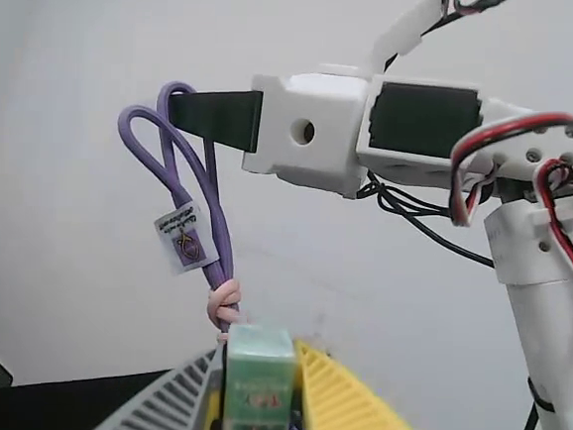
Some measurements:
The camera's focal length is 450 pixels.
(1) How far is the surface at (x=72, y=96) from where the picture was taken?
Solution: 1.25 m
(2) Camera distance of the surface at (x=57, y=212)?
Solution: 1.24 m
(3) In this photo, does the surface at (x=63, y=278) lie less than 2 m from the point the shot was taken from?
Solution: yes
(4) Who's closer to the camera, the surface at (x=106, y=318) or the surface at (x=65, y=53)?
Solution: the surface at (x=106, y=318)
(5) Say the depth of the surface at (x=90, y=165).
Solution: 1.19 m
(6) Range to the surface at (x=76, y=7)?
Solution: 1.26 m
